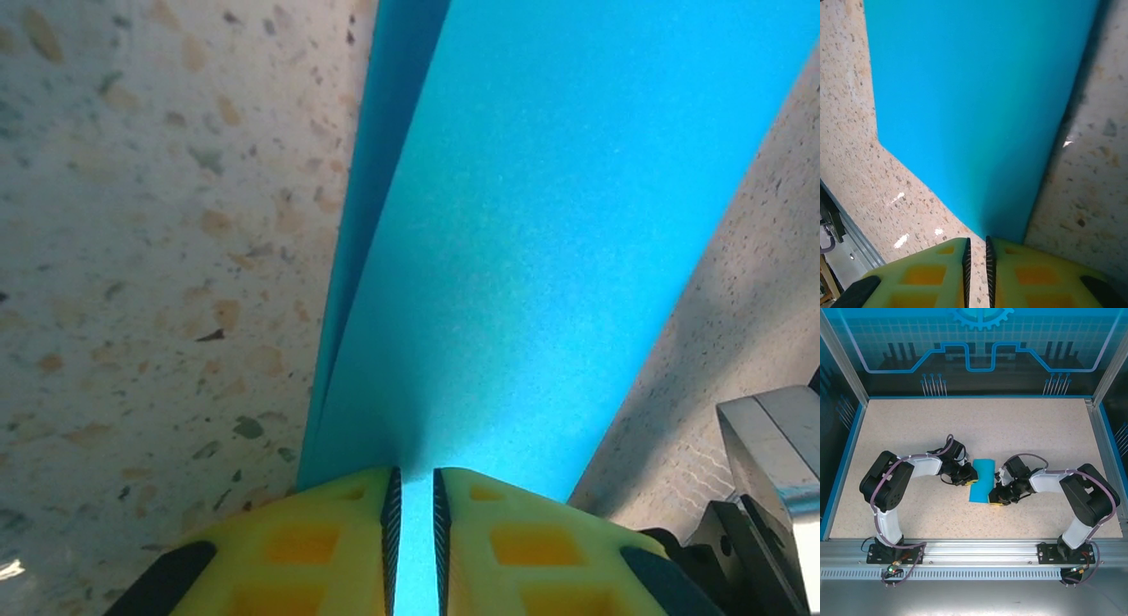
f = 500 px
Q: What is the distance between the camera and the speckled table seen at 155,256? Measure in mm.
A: Approximately 52mm.
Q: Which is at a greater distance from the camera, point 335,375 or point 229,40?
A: point 335,375
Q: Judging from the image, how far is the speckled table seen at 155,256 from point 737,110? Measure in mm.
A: About 141mm.
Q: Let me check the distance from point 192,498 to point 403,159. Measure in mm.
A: Best guess: 55mm.
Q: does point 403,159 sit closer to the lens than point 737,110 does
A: yes
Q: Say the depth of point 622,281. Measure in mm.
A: Depth: 125mm.
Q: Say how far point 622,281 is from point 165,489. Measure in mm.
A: Straight line: 109mm.
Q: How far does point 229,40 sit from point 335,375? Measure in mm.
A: ~45mm
